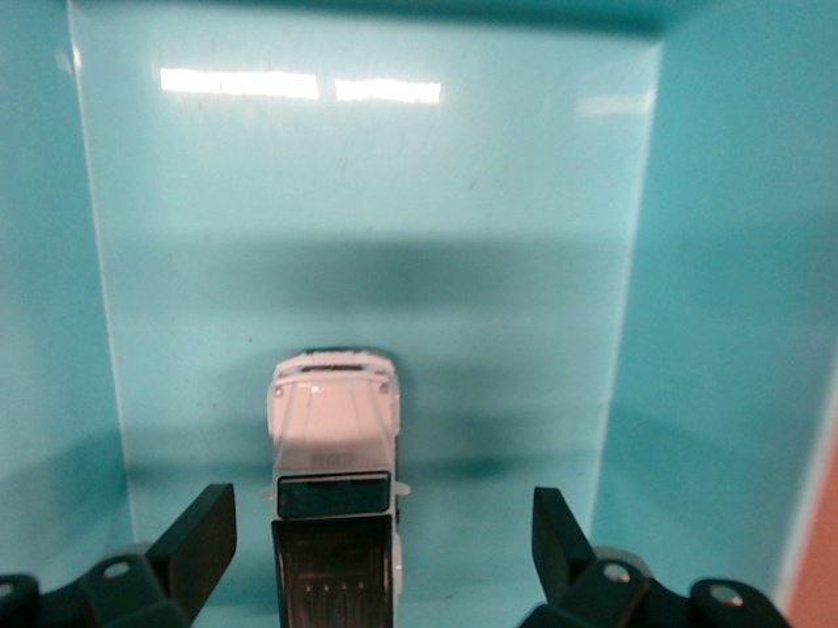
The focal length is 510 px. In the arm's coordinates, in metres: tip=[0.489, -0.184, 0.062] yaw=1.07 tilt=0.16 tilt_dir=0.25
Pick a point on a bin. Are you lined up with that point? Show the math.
Bin: at (682, 262)
Going straight down, the gripper lands at: (384, 455)
Offset right in the picture ≈ 0.111 m
Offset up in the picture ≈ 0.071 m
Picture right, in the arm's axes = (cos(yaw), sin(yaw)) = (cos(1.07), sin(1.07)) = (0.480, 0.877)
Picture up, in the arm's axes = (-sin(yaw), cos(yaw)) = (-0.877, 0.480)
Move = offset right × picture right + offset up × picture up = 0.111 × (0.480, 0.877) + 0.071 × (-0.877, 0.480) = (-0.009, 0.131) m
Target = tip + move = (0.489, -0.184) + (-0.009, 0.131) = (0.480, -0.053) m
Length of the move = √((-0.009)² + 0.131²) = 0.131 m
Lined up (within 0.02 m)? 0.131 ≥ 0.02, so no
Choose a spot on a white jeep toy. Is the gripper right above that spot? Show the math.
White jeep toy: at (333, 450)
Going straight down, the gripper lands at: (384, 455)
Offset right in the picture ≈ -0.019 m
Offset up in the picture ≈ 0.003 m
Picture right, in the arm's axes = (cos(yaw), sin(yaw)) = (cos(1.07), sin(1.07)) = (0.480, 0.877)
Picture up, in the arm's axes = (-sin(yaw), cos(yaw)) = (-0.877, 0.480)
Move = offset right × picture right + offset up × picture up = -0.019 × (0.480, 0.877) + 0.003 × (-0.877, 0.480) = (-0.012, -0.015) m
Target = tip + move = (0.489, -0.184) + (-0.012, -0.015) = (0.477, -0.199) m
Length of the move = √((-0.012)² + (-0.015)²) = 0.019 m
Lined up (within 0.02 m)? 0.019 < 0.02, so yes
